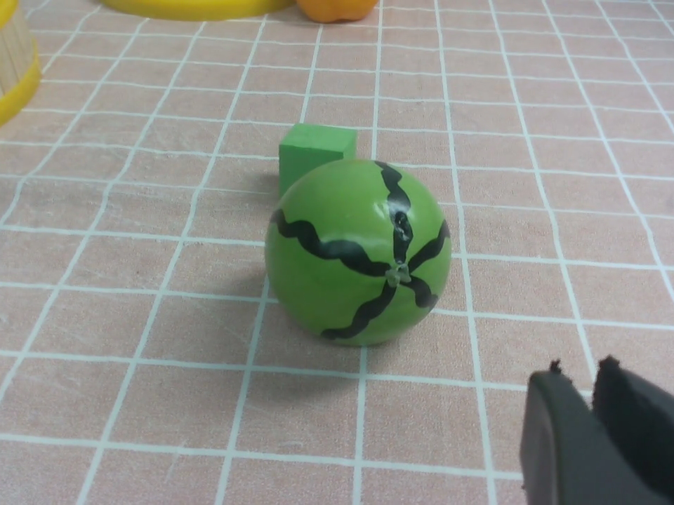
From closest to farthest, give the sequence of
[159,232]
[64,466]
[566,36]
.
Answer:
[64,466] < [159,232] < [566,36]

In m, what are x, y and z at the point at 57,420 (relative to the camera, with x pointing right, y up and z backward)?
(-0.097, -0.059, -0.219)

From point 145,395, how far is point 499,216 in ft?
0.59

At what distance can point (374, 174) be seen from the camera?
21.2 cm

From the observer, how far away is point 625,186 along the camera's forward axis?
327mm

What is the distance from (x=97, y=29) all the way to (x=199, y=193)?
228 millimetres

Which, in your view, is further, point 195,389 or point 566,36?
point 566,36

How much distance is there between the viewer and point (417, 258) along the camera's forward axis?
0.671 ft

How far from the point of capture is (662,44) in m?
0.45

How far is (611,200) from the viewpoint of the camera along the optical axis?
318 mm

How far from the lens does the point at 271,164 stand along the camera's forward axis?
0.34 m

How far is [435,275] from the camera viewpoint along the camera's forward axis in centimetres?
21.3

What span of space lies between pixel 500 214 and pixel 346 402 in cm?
13.2

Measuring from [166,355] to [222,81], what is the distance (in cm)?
22.4

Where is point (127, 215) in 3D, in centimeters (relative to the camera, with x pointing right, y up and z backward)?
(-10.1, 1.8, -30.4)

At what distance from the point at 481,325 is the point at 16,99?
0.971 ft

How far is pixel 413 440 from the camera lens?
0.22 meters

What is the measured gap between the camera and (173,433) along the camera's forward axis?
0.708 feet

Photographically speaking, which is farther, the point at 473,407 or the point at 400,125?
the point at 400,125

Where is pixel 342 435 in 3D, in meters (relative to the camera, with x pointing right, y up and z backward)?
(0.002, -0.062, -0.217)

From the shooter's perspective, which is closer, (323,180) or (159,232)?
(323,180)

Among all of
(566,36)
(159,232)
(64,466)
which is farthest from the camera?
(566,36)

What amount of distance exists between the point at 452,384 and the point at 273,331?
7.1cm
